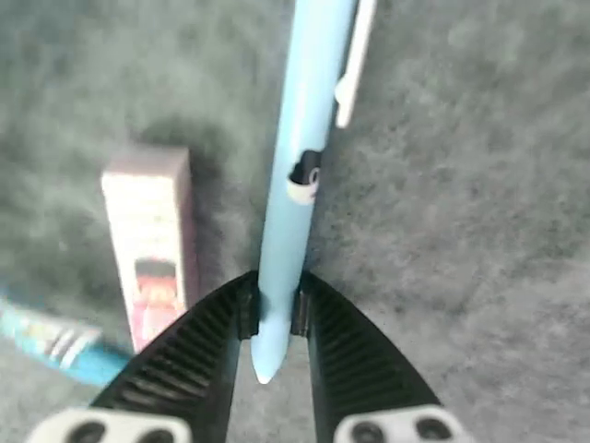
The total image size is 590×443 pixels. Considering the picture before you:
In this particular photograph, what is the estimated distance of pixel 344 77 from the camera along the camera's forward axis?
3.34 inches

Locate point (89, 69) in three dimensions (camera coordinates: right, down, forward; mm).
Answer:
(-47, -33, 91)

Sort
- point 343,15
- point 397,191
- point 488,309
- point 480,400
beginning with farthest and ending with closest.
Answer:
point 480,400, point 488,309, point 397,191, point 343,15

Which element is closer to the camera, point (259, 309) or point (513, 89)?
point (513, 89)

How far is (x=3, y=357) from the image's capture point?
15.1 cm

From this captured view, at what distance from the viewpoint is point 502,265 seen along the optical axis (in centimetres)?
11.6

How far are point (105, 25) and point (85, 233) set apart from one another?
57mm

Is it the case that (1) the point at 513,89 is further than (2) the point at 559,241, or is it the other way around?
(2) the point at 559,241

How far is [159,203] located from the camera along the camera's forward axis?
0.093 metres

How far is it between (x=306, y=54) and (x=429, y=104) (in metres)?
0.031

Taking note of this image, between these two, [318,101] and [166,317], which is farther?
[166,317]

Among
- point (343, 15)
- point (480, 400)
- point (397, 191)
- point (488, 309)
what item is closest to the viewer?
point (343, 15)

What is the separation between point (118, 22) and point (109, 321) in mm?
94

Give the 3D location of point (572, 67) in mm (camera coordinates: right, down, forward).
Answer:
(56, -32, 87)

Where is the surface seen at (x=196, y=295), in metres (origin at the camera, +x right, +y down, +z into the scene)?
(-0.032, 0.022, 0.124)

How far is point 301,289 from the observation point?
11.5cm

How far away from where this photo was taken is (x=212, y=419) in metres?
0.078

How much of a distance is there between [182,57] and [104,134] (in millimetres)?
28

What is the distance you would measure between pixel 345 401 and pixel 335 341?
0.062ft

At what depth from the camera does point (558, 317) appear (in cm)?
12.7

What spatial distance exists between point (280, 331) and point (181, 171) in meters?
0.056

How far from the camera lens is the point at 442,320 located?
12.9 centimetres

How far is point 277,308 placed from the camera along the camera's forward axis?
11.6 centimetres
